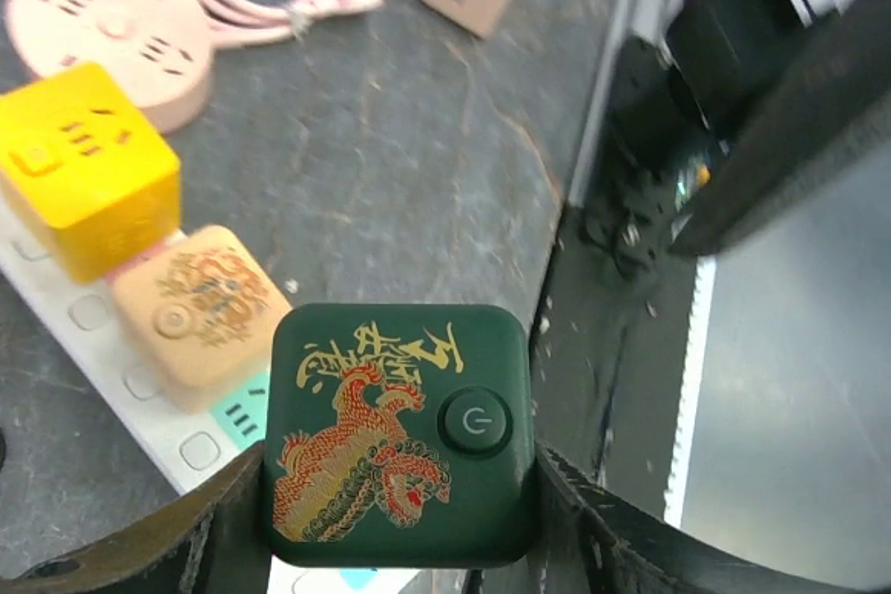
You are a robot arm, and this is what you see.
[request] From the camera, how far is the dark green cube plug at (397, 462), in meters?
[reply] 0.121
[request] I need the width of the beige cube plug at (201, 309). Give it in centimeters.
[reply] 5.8
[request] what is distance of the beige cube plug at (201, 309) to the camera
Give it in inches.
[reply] 9.4
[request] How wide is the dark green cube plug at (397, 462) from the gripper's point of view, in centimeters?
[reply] 5.5
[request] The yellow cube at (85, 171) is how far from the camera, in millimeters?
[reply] 237
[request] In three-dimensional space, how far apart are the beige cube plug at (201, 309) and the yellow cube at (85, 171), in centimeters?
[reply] 7.2
